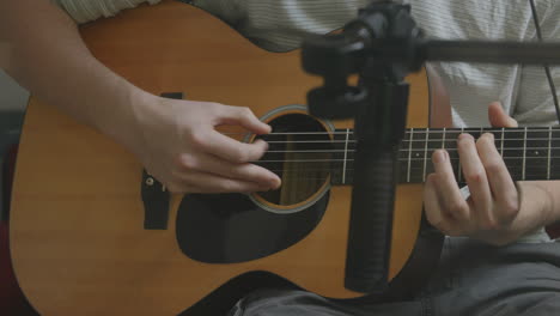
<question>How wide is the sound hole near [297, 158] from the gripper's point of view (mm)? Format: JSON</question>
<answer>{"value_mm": 100}</answer>
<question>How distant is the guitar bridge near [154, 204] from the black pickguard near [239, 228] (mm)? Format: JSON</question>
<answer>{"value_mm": 99}</answer>
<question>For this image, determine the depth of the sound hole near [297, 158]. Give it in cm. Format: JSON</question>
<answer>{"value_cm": 94.8}</answer>
